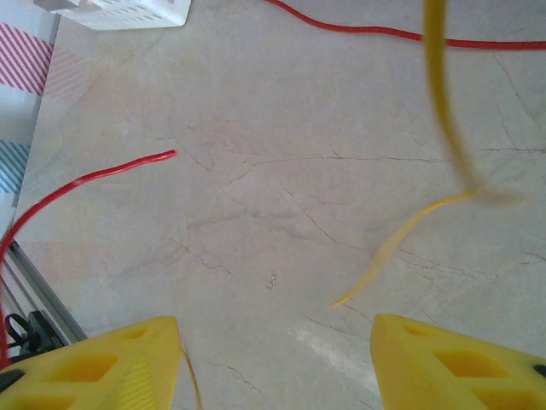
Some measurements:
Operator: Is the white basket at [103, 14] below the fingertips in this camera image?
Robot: no
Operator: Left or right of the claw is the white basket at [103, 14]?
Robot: left
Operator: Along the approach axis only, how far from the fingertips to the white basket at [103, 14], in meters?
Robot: 0.312 m
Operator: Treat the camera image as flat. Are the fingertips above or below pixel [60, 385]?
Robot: above
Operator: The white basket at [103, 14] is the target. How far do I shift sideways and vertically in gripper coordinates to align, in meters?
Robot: 0.168 m left / 0.097 m up
